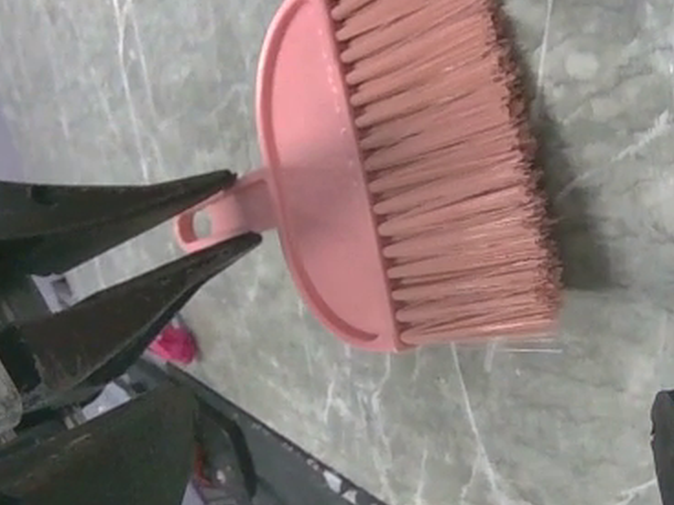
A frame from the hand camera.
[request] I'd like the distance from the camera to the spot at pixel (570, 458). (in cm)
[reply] It's about 24.6 cm away.
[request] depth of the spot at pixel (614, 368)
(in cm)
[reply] 21.5 cm, roughly.
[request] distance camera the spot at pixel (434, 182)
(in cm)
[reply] 22.8 cm from the camera.
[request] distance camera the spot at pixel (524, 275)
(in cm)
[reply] Roughly 21.4 cm.
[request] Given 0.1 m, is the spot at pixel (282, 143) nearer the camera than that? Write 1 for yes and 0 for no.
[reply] 0
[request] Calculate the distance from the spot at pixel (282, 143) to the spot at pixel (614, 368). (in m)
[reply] Roughly 0.140 m in a straight line.
